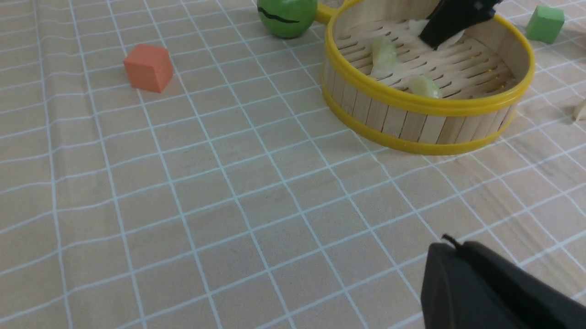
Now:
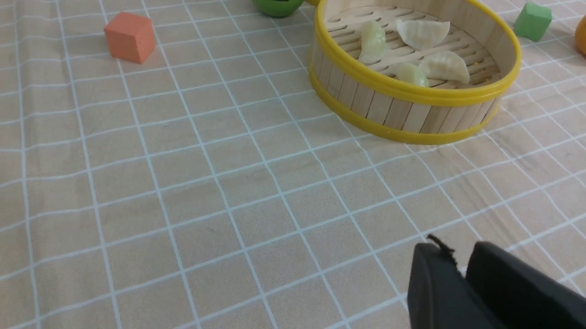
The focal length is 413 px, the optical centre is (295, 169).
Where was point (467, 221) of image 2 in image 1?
[490, 231]
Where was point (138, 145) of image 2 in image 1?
[161, 171]
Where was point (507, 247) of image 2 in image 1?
[532, 255]
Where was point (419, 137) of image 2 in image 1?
[436, 148]
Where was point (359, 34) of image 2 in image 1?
[369, 49]
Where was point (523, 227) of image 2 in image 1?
[548, 234]
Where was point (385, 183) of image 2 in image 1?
[404, 196]
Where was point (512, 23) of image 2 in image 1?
[523, 27]
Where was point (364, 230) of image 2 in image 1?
[386, 244]
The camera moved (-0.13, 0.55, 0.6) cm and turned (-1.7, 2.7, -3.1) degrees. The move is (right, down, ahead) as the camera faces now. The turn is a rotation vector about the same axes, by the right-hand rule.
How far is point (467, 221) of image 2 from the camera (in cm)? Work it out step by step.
Same point in image 1: (490, 231)
Lens distortion: small
Without the rotation = (490, 231) rotated by (1.7, -2.7, 3.1) degrees = (463, 227)
Shift in y = 227 - 221 = 6 px, too small to triangulate
Depth ≈ 36.4 cm
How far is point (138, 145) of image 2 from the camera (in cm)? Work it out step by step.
Same point in image 1: (161, 171)
Lens distortion: small
Without the rotation = (161, 171) rotated by (1.7, -2.7, 3.1) degrees = (139, 151)
Shift in y = 151 - 145 = 6 px, too small to triangulate
Depth ≈ 37.4 cm
